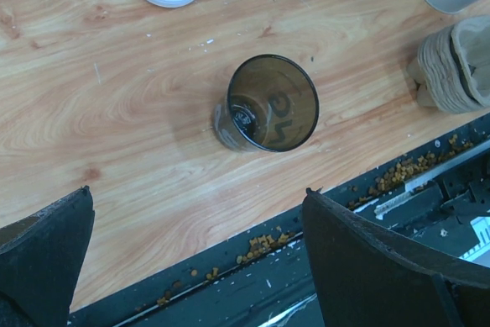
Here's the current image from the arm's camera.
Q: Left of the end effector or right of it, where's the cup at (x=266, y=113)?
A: right
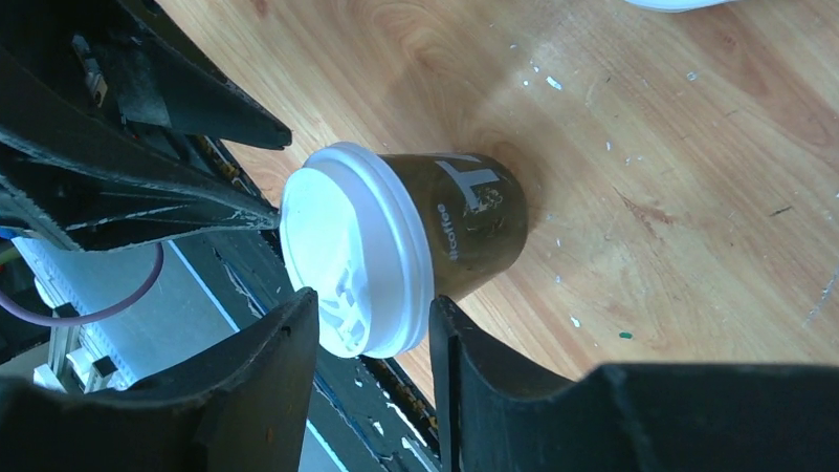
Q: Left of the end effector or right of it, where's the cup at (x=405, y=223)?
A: right
